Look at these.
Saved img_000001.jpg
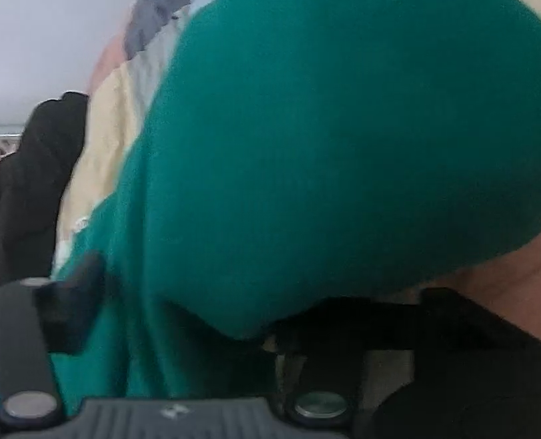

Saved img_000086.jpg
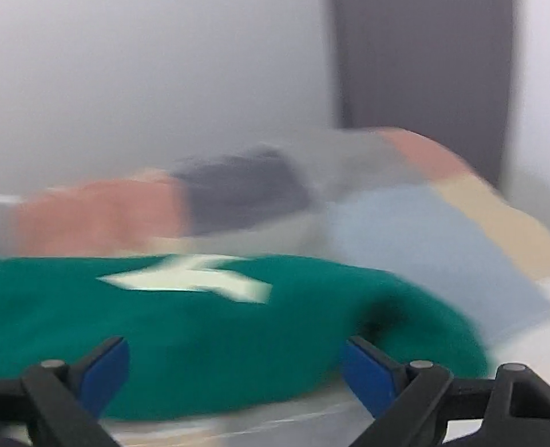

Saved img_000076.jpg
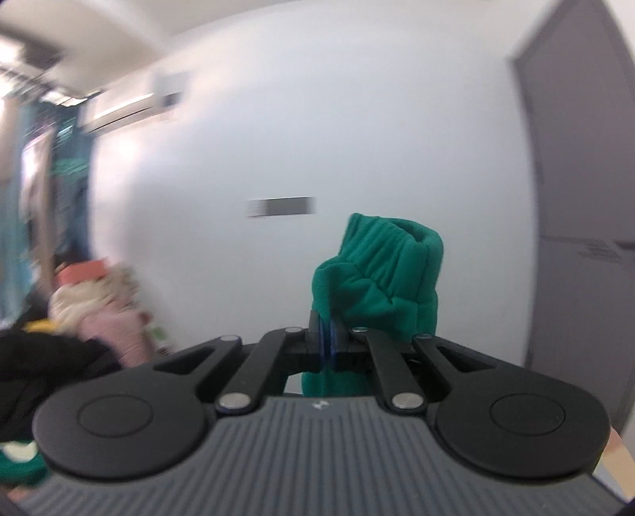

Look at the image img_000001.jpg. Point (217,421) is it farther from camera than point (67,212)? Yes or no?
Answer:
no
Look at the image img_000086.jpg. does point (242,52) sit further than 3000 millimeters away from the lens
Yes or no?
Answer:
no
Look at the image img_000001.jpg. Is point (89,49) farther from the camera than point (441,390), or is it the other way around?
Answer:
point (89,49)
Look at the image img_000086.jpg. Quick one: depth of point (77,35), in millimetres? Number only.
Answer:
1339
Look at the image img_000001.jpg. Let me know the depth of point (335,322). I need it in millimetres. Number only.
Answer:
93
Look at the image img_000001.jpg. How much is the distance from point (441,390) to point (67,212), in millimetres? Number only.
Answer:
679
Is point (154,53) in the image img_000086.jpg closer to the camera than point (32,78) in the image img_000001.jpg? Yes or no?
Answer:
yes
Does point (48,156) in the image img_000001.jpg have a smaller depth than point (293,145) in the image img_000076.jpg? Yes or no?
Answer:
yes
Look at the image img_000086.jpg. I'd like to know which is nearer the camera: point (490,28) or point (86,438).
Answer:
point (86,438)
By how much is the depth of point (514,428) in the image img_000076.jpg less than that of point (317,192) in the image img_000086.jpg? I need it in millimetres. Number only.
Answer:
489
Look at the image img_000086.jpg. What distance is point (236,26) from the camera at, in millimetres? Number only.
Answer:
1575
